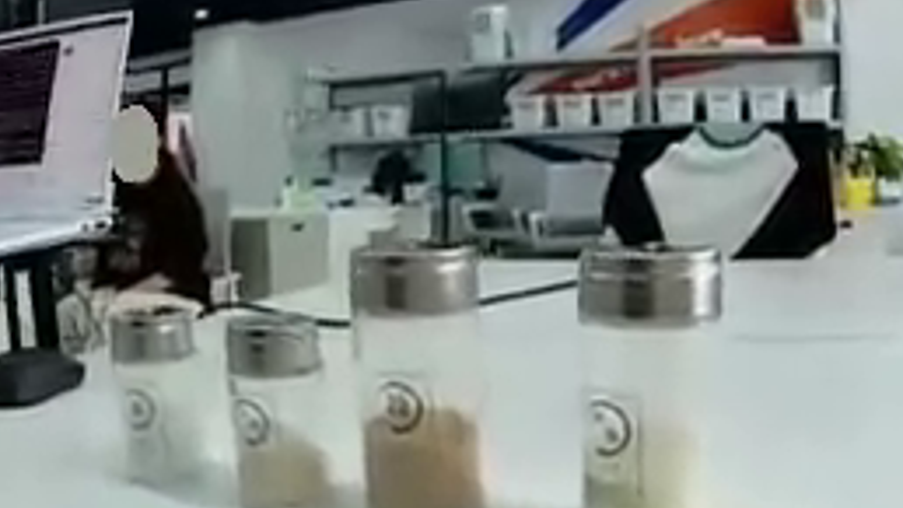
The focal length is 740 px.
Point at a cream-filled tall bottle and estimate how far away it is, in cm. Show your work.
Location: (649, 401)
Edges: (584, 403), (703, 411)
Size in the image = √((703 - 584)² + (411 - 403)²) = 119 px
Actual size ≈ 4.4 cm
Distance = focal length × actual size / size in the image = 740 × 4.4 / 119 = 27.4 cm
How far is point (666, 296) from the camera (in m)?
0.257
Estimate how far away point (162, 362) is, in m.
0.340
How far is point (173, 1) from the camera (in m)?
5.169
